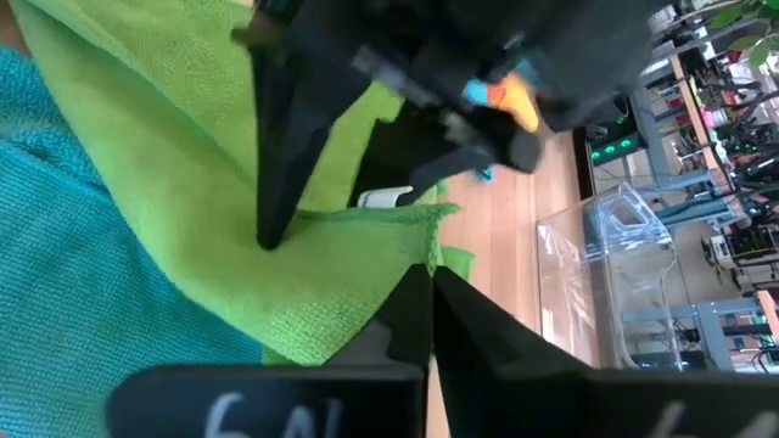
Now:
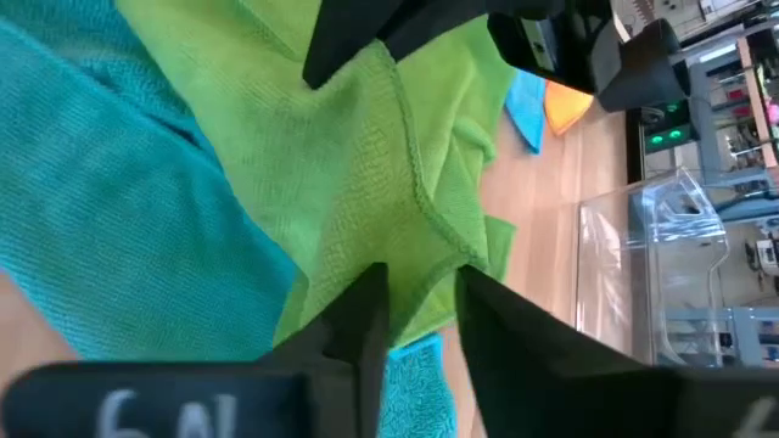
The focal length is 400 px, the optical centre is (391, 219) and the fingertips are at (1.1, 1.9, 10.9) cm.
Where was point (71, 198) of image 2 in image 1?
[4, 276]
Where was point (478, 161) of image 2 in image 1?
[431, 194]
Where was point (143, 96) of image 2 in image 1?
[81, 165]
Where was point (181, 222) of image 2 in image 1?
[129, 287]
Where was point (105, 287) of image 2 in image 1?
[44, 367]
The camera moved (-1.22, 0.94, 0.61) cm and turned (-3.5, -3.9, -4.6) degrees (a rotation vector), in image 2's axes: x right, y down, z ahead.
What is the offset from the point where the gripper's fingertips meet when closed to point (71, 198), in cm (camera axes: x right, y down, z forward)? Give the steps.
Match in image 1: (4, 276)
Lens distortion: small
With the camera's turn undone = (4, 276) rotated by (3.5, 3.9, 4.6) degrees = (53, 221)
Parallax in y = 221 - 198 = 23 px
Pixels from centre = 221 - 219 = 2 px
Depth = (focal length · move down - pixels from centre · move ahead) / parallax = (400 · 0.94 - 2 · 0.61) / 23 = (376 - 1.22) / 23 = 374.78 / 23 = 16.3 cm
Right of the camera ≈ -13.3 cm
Down from the camera ≈ -0.9 cm
Offset = (right, down, depth) - fingertips = (-13.3, -0.9, 16.3) - (1.1, 1.9, 10.9) = (-14.4, -2.8, 5.4) cm
Is that point where the fingertips would close? no
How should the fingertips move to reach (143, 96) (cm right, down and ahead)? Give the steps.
Match in image 1: (81, 165)
Lens distortion: small
With the camera's turn undone = (81, 165) rotated by (3.5, 3.9, 4.6) degrees = (125, 120)
Parallax in y = 120 - 96 = 24 px
Pixels from centre = 120 - 219 = -99 px
Depth = (focal length · move down - pixels from centre · move ahead) / parallax = (400 · 0.94 - (-99) · 0.61) / 24 = (376 - (-60.39)) / 24 = 436.39 / 24 = 18.2 cm
Right of the camera ≈ -11.5 cm
Down from the camera ≈ -5.7 cm
Offset = (right, down, depth) - fingertips = (-11.5, -5.7, 18.2) - (1.1, 1.9, 10.9) = (-12.6, -7.6, 7.3) cm
Is that point where the fingertips would close? no
